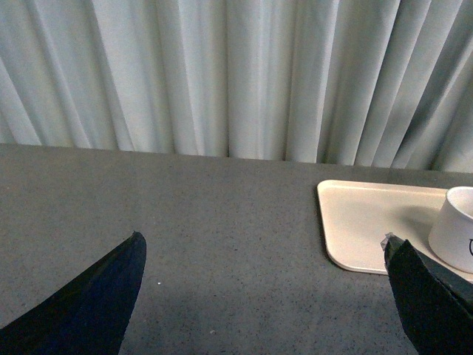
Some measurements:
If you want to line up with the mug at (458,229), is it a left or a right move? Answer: Right.
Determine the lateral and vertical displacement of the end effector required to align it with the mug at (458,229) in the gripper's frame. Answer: 274 mm right and 168 mm down.
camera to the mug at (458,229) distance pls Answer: Approximately 371 mm.
